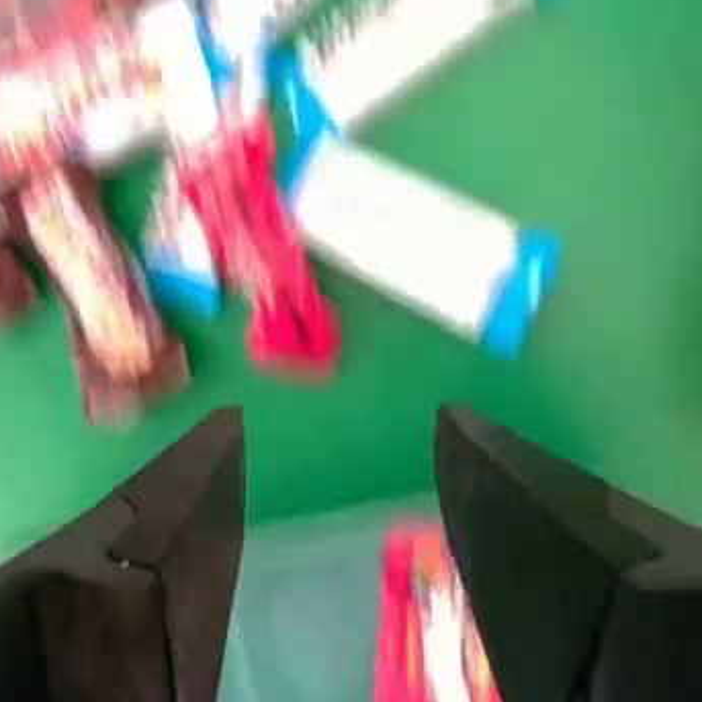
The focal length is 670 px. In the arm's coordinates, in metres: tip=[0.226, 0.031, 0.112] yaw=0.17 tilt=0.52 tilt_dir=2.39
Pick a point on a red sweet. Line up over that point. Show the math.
Red sweet: at (428, 623)
Where the gripper would land: (423, 406)
Offset right in the picture ≈ 0.003 m
Offset up in the picture ≈ -0.064 m
Picture right, in the arm's axes = (cos(yaw), sin(yaw)) = (cos(0.17), sin(0.17)) = (0.986, 0.169)
Picture up, in the arm's axes = (-sin(yaw), cos(yaw)) = (-0.169, 0.986)
Move = offset right * picture right + offset up * picture up = 0.003 * (0.986, 0.169) + (-0.064) * (-0.169, 0.986) = (0.014, -0.063) m
Target = tip + move = (0.226, 0.031) + (0.014, -0.063) = (0.240, -0.032) m
Length of the move = sqrt(0.014^2 + (-0.063)^2) = 0.065 m
Lined up before the move (within 0.02 m)? 0.065 >= 0.02, so no
